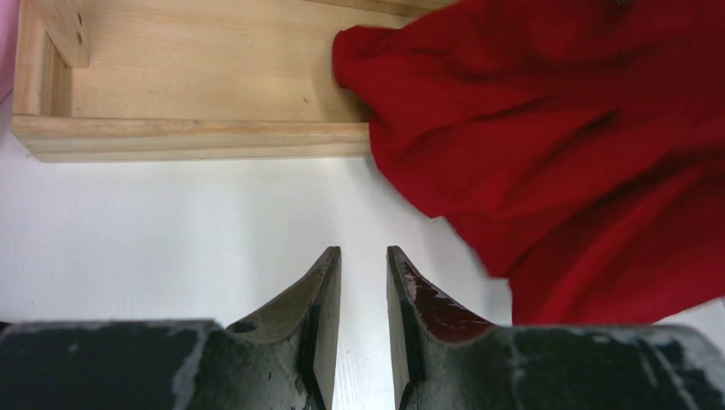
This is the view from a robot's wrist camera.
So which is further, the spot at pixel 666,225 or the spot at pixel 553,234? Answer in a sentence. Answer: The spot at pixel 553,234 is deeper.
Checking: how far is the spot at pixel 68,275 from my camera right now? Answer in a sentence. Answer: The camera is 293 mm from the spot at pixel 68,275.
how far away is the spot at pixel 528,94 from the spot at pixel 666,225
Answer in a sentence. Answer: That's roughly 146 mm.
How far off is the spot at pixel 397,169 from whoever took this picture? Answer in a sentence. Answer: Its depth is about 379 mm.
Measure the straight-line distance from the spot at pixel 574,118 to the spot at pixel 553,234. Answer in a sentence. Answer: It comes to 110 mm.
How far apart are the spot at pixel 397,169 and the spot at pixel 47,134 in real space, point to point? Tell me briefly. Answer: Looks like 292 mm.
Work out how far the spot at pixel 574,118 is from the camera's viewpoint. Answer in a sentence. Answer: I'd estimate 295 mm.
